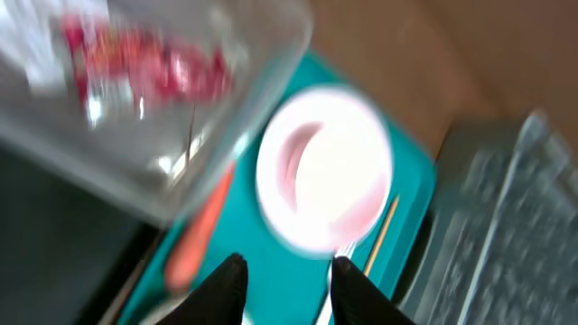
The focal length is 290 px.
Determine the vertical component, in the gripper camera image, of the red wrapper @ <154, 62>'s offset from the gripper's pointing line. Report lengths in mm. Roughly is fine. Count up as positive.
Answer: +41
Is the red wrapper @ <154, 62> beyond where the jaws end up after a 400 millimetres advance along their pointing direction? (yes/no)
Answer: No.
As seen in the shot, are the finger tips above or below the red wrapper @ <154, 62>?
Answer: Below.
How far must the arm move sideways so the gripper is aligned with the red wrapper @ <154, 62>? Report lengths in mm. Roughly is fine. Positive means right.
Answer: -111
